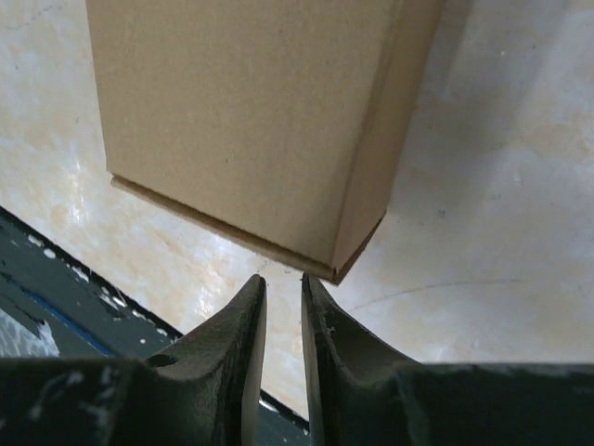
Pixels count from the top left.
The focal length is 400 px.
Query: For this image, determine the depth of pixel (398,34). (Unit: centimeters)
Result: About 8.5 cm.
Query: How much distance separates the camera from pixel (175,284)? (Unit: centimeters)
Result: Roughly 23.8 cm from the viewpoint.
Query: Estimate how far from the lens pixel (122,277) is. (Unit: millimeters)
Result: Looks like 262 mm.
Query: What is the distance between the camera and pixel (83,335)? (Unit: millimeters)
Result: Approximately 312 mm.
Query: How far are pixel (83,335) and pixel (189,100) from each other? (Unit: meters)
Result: Straight line: 0.274 m.
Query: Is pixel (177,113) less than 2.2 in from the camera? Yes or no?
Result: no
